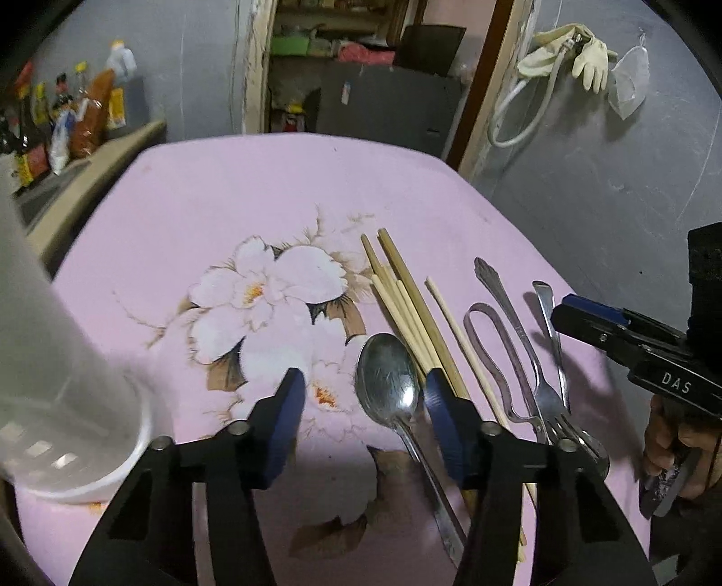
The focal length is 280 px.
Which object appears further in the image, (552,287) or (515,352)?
(552,287)

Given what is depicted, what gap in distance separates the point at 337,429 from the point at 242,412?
0.044m

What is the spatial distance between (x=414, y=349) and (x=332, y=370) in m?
0.048

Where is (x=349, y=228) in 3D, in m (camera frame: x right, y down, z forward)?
(-0.010, -0.059, 0.213)

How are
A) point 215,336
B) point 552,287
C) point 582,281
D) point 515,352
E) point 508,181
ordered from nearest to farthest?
point 215,336 < point 515,352 < point 552,287 < point 582,281 < point 508,181

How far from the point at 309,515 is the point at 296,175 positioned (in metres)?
0.275

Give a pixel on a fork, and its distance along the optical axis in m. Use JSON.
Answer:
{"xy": [548, 396], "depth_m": 0.143}

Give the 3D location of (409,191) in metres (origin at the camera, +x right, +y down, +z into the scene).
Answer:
(0.049, -0.119, 0.275)

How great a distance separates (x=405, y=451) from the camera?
11.6 centimetres

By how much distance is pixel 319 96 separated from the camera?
1.189 metres

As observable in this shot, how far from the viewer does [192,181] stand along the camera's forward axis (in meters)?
0.223

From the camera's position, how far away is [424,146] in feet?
3.660

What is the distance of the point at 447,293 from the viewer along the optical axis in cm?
18.9

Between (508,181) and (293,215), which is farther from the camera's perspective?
(508,181)

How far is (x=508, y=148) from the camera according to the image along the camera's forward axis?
746mm

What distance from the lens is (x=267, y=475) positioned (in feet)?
0.209

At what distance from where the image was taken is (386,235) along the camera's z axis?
21.2 cm

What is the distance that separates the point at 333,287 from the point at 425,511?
5.37 inches

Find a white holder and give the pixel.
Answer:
[67,383]

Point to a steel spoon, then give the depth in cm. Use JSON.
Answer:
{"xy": [389, 383], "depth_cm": 12.8}

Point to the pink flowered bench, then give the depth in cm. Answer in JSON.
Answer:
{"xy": [226, 203], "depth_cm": 20.7}
